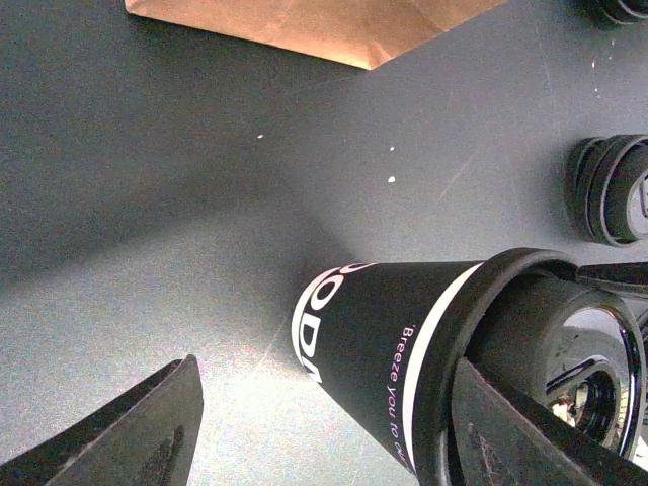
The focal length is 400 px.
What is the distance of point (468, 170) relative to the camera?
10.05 inches

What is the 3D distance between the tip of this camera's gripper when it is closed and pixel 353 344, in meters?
0.038

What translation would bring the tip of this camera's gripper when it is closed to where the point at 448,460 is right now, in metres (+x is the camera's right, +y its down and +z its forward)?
(0.030, 0.020, 0.002)

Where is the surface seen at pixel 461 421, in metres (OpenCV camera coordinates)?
(0.031, 0.040, 0.089)

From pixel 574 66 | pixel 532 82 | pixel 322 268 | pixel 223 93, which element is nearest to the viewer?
pixel 223 93

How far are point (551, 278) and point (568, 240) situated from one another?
9.90 inches

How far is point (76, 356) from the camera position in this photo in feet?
0.488

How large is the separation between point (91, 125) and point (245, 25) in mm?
75

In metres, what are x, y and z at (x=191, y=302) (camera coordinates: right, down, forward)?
(-0.057, 0.024, 0.170)

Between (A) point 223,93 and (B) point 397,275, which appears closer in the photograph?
(B) point 397,275

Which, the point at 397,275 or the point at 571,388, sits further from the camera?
the point at 397,275

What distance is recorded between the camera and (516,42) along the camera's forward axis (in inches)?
10.87

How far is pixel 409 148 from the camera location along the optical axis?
9.02 inches

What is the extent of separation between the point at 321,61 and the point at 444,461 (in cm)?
17.9

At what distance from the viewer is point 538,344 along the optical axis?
0.303ft

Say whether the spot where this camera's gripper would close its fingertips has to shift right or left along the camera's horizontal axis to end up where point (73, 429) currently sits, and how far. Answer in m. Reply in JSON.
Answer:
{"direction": "left", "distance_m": 0.039}

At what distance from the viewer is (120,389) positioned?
0.515ft

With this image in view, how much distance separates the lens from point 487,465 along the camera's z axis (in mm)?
79

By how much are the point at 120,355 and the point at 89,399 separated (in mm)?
19

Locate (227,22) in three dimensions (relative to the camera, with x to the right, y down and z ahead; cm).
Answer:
(-4.1, -9.4, 16.5)

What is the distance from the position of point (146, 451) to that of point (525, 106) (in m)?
0.311

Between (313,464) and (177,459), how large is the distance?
144mm

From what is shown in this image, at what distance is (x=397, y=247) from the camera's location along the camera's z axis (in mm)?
227

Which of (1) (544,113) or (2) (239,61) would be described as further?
(1) (544,113)

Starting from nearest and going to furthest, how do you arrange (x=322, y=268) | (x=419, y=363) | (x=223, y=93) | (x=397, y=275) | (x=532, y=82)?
(x=419, y=363) < (x=397, y=275) < (x=223, y=93) < (x=322, y=268) < (x=532, y=82)

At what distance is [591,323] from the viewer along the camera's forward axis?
106 mm

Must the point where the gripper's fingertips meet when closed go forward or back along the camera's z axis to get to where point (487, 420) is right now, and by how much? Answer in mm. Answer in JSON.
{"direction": "back", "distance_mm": 21}
